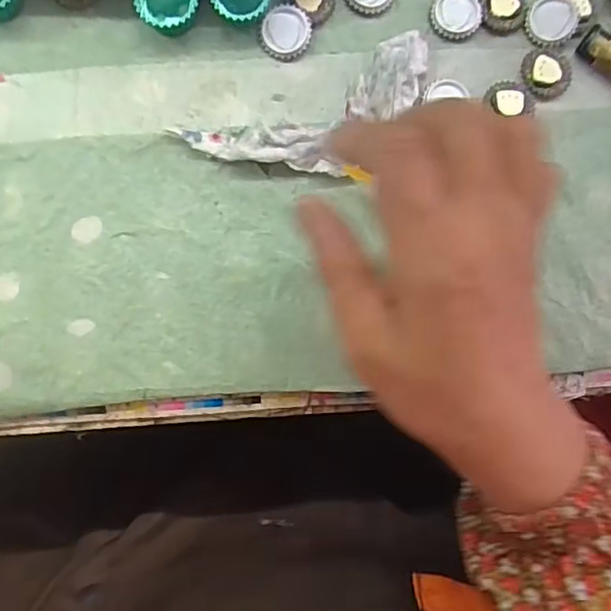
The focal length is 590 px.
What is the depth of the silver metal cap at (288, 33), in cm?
32.4
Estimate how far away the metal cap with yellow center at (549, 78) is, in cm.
33.2
